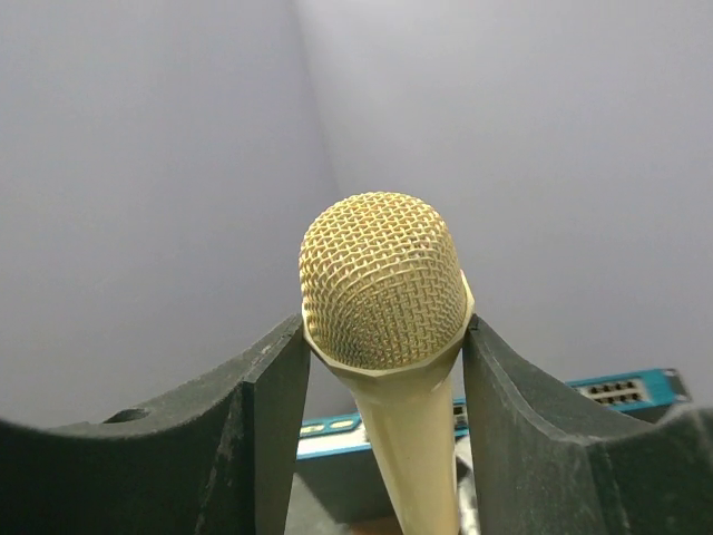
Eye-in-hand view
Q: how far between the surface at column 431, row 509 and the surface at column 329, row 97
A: About 81.4 centimeters.
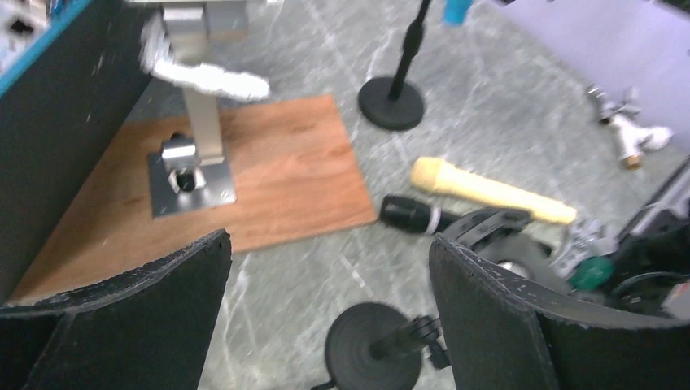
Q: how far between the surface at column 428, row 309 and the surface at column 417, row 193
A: About 16.0 centimeters.
